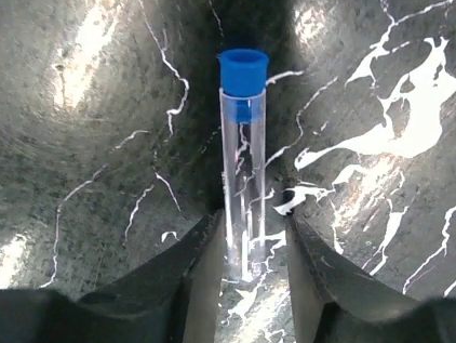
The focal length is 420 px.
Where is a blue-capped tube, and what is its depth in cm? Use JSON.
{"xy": [243, 65], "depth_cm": 11.0}
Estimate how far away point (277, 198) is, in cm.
14.8
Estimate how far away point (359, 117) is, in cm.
13.4
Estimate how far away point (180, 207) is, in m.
0.15
